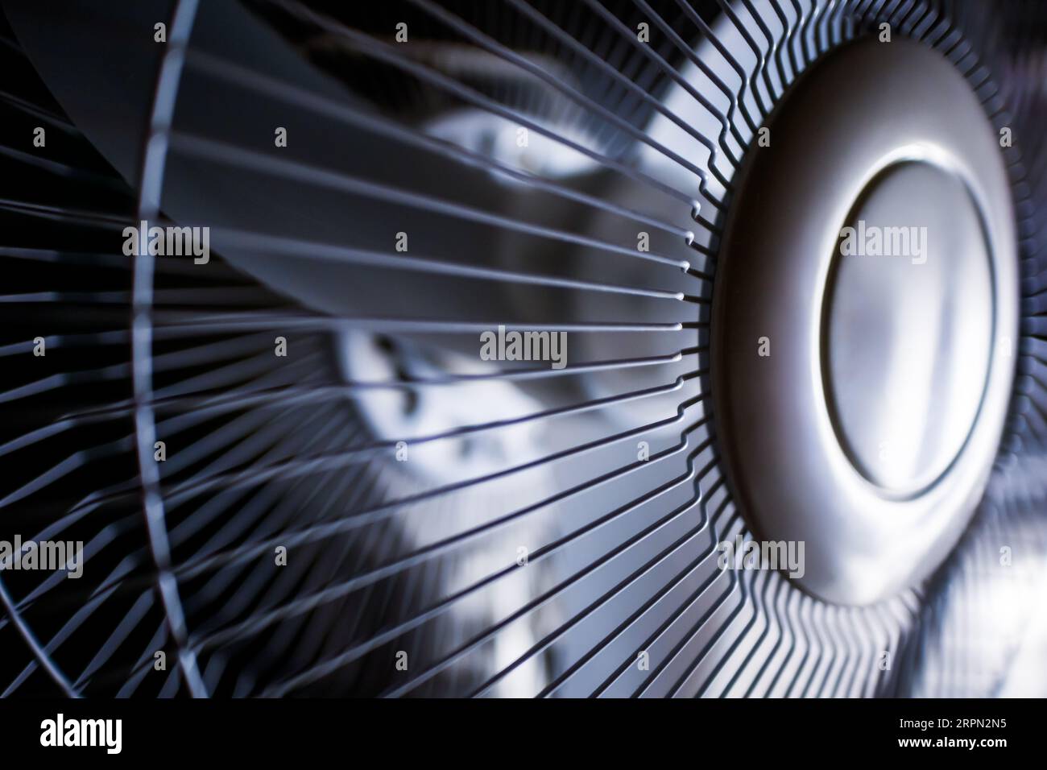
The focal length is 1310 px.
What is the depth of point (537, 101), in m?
0.280
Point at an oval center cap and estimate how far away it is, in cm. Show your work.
Pixel: (907, 326)
Edge pixels: (897, 492), (920, 163)
Size in pixels = √((920 - 897)² + (492 - 163)²) = 330 px
Actual size ≈ 6.5 cm
Distance from the camera = focal length × actual size / size in pixels = 1310 × 6.5 / 330 = 25.8 cm
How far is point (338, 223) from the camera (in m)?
0.226
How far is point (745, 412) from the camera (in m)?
0.238
